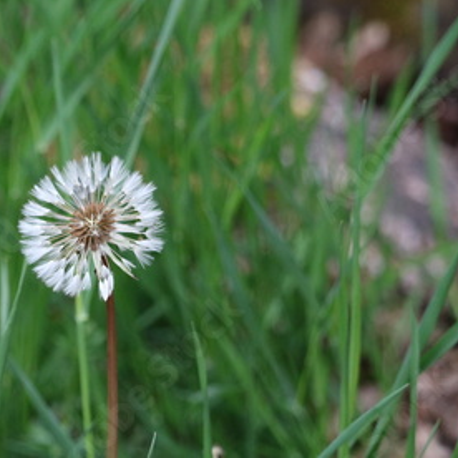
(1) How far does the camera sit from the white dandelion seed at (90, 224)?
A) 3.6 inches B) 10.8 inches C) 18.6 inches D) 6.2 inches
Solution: C
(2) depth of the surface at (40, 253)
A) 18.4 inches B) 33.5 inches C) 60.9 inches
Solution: A
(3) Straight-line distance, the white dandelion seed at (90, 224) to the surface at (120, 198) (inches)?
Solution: 0.5 inches
